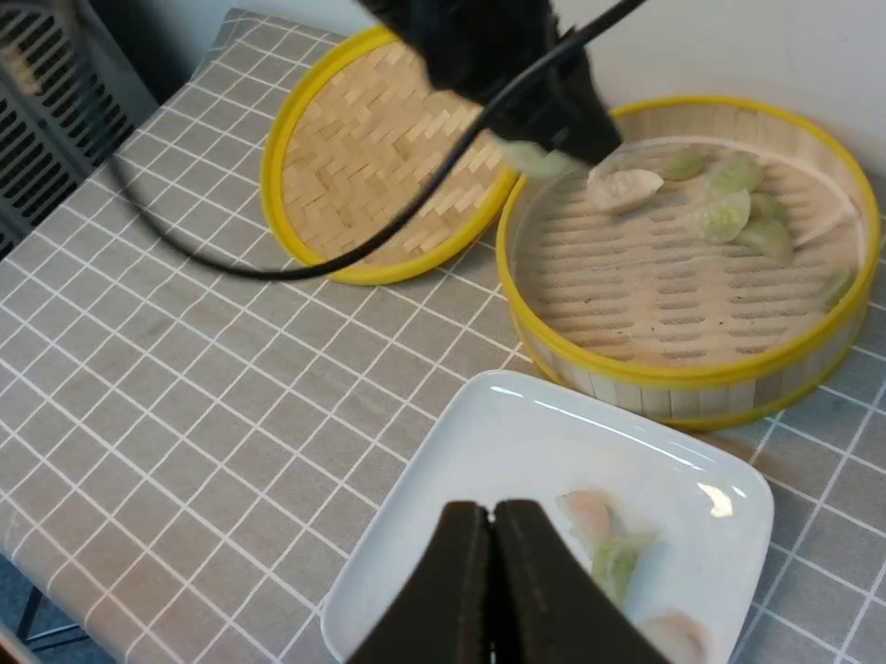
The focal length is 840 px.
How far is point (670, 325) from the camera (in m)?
0.607
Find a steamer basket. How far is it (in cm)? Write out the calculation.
Location: (680, 328)
Opposite edges: (510, 195), (863, 313)
Size in pixels = sqrt((863 - 510)**2 + (313 - 195)**2) = 372 px
Physical size ~ 26.7 cm
Depth = focal length * physical size / size in pixels = 840 * 26.7 / 372 = 60.3 cm
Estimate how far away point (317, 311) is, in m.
0.734
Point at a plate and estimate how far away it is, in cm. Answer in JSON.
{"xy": [529, 441], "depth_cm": 60.4}
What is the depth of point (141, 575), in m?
0.622
